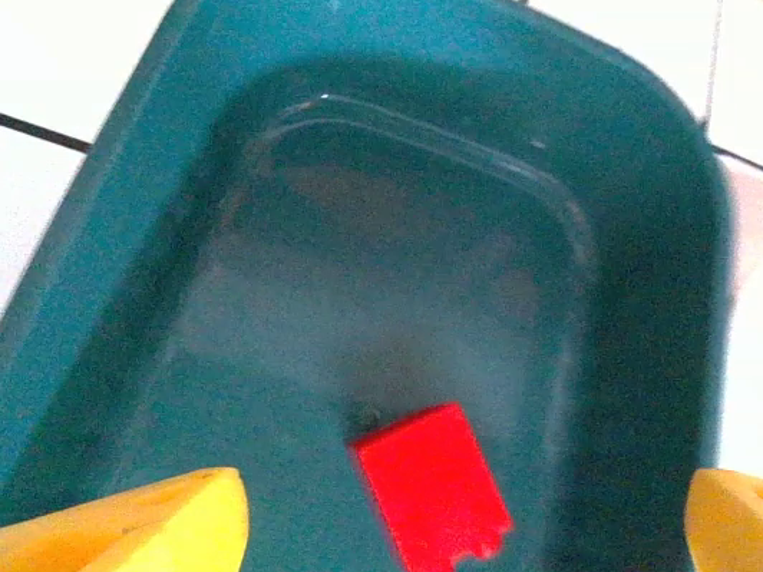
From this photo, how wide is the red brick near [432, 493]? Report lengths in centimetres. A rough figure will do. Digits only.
3

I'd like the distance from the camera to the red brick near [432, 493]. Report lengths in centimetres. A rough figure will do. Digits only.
16

